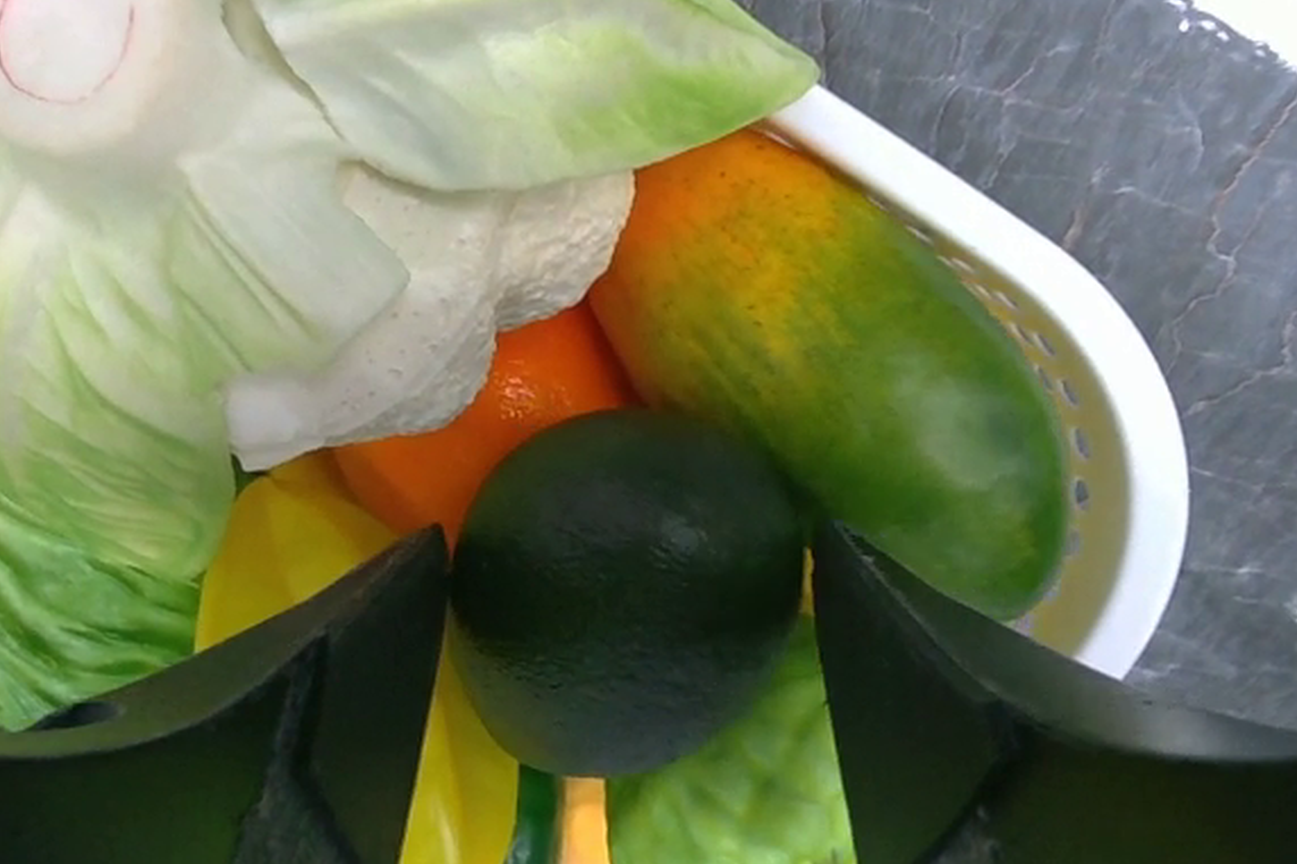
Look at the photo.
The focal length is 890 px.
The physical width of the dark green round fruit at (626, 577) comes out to 5.6 centimetres.
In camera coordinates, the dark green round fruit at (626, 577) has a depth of 13.3 centimetres.
